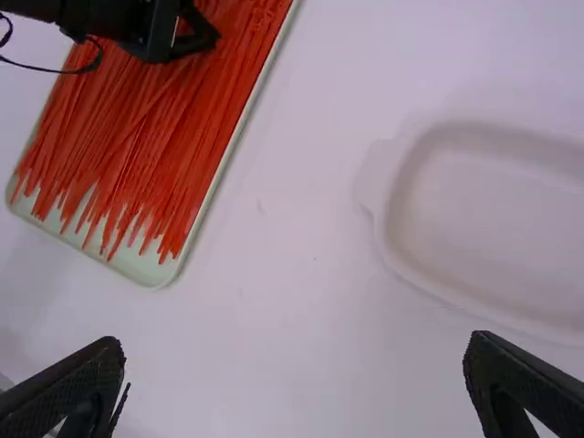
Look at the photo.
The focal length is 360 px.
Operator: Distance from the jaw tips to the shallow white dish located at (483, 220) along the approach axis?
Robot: 19.8 cm.
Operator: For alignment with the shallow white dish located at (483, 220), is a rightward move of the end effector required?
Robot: Yes.
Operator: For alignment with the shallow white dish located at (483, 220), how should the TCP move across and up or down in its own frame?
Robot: Right: 15.7 cm / down: 5.5 cm.
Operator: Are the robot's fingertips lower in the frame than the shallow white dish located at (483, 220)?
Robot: Yes.
